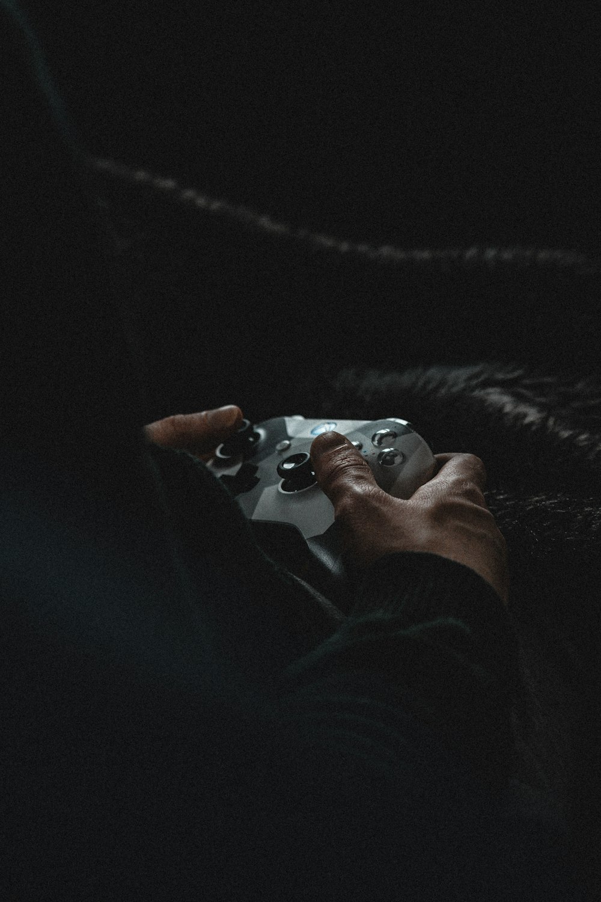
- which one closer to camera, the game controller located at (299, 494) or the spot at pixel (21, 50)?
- That would be the spot at pixel (21, 50).
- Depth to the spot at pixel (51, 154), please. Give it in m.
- 0.164 m, roughly.
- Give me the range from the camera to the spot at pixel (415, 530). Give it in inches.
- Looks like 12.6 in.
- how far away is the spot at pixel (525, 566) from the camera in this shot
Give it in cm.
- 36.7 cm from the camera.
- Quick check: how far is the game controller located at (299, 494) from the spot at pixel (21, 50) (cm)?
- ~24.2 cm
